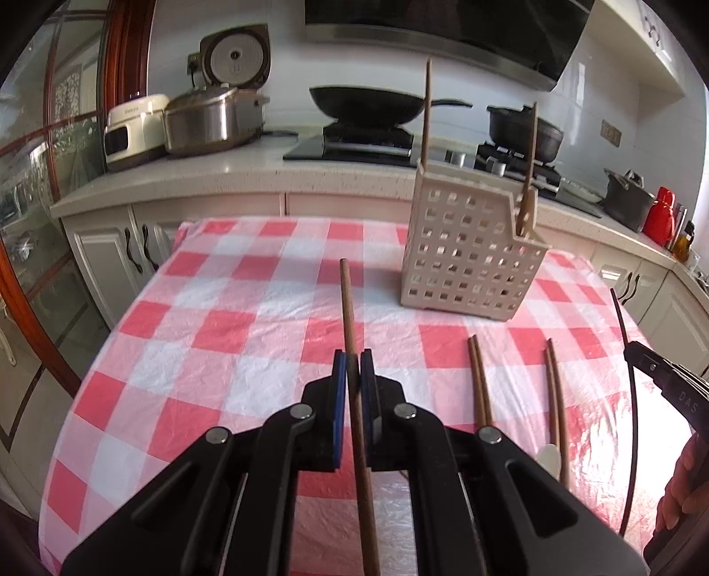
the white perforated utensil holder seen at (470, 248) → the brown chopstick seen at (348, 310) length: 15.2 centimeters
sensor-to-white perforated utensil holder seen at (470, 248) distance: 24.1 centimeters
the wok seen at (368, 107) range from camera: 51.1 centimeters
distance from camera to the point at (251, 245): 38.7 centimeters
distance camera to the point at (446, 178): 20.7 centimeters
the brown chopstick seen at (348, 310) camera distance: 15.5 centimeters
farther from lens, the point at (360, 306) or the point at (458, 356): the point at (360, 306)
